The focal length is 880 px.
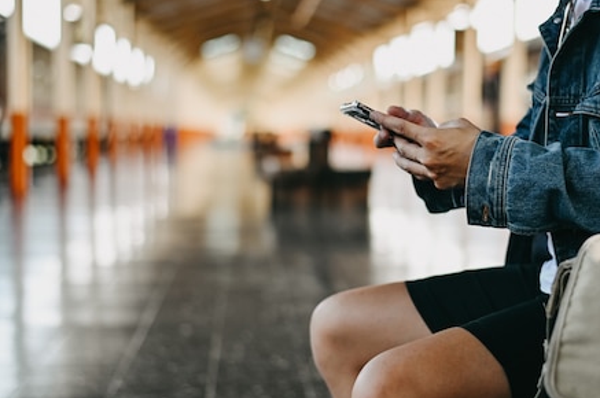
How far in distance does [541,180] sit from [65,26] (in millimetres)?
14029

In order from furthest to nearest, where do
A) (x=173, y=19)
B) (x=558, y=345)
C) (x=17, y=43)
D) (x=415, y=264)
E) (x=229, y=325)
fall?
1. (x=173, y=19)
2. (x=17, y=43)
3. (x=415, y=264)
4. (x=229, y=325)
5. (x=558, y=345)

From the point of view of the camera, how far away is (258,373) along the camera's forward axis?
308 centimetres

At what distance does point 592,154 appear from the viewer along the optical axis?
118 cm

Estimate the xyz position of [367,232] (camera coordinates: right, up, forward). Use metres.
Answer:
(0.57, -0.29, 7.44)

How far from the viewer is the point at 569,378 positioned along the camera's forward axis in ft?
3.28

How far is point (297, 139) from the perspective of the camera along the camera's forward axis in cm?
5405

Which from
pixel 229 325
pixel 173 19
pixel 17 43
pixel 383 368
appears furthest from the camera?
pixel 173 19

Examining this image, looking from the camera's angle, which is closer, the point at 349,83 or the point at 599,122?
the point at 599,122

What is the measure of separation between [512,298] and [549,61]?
0.42 metres

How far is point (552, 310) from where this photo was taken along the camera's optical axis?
1.06 m

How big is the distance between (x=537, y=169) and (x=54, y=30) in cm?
1797

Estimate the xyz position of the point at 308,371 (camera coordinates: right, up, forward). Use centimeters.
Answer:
(3, -61, 313)

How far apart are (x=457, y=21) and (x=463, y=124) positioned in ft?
64.9

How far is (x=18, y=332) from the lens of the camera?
12.0ft

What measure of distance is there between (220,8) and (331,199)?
19769 millimetres

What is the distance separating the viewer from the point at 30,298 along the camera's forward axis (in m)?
4.40

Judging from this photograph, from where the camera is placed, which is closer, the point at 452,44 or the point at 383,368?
the point at 383,368

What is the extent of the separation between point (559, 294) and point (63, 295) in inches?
148

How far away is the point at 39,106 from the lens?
58.1 feet

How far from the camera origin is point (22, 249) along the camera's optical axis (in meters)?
6.27

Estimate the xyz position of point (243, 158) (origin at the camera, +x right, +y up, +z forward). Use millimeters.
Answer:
(-1811, 1309, 28537)

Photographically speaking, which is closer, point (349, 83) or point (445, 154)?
point (445, 154)
